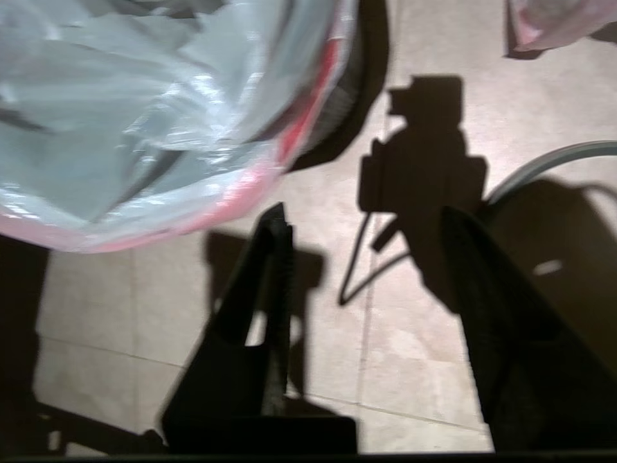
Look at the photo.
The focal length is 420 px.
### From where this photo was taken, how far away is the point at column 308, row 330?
~492 mm

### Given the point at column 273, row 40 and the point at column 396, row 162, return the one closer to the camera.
the point at column 273, row 40

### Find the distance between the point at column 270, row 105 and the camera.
~182 mm

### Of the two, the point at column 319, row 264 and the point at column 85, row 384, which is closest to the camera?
the point at column 319, row 264

